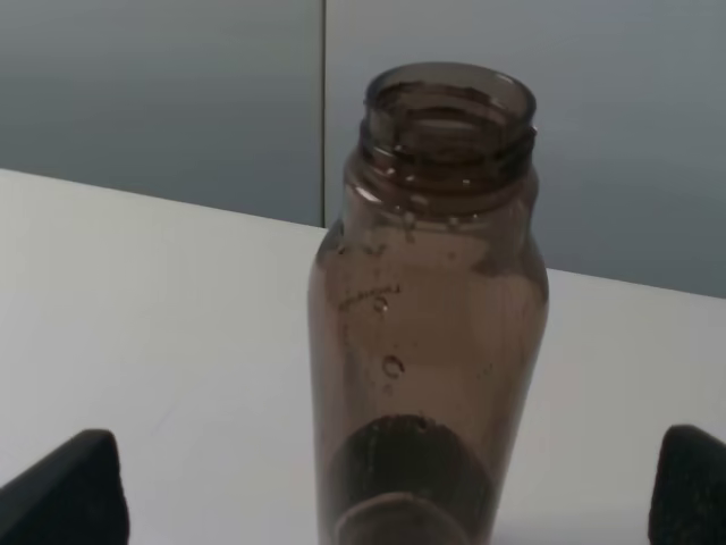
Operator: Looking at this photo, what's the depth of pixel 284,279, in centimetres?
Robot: Roughly 39.9 centimetres
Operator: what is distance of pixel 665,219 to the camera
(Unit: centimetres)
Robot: Roughly 54.0 centimetres
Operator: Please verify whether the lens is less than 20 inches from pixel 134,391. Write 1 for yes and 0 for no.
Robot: 1
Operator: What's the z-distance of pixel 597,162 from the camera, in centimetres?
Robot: Roughly 52.9 centimetres
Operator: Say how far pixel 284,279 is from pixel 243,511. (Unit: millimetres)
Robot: Roughly 144 millimetres
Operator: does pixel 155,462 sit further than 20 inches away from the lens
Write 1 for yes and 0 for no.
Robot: 0
